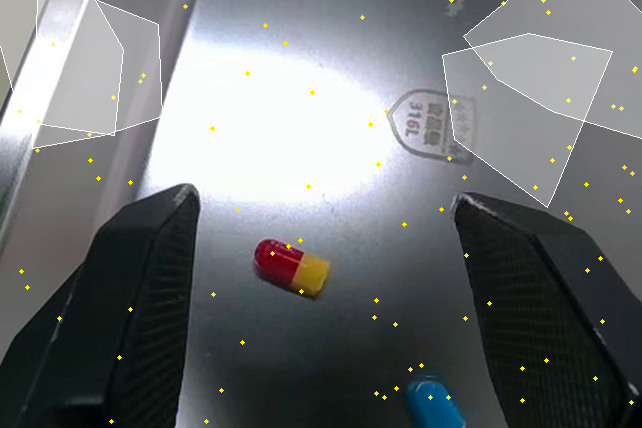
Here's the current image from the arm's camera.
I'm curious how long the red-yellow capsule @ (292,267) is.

At full length, the red-yellow capsule @ (292,267) measures close to 18 millimetres.

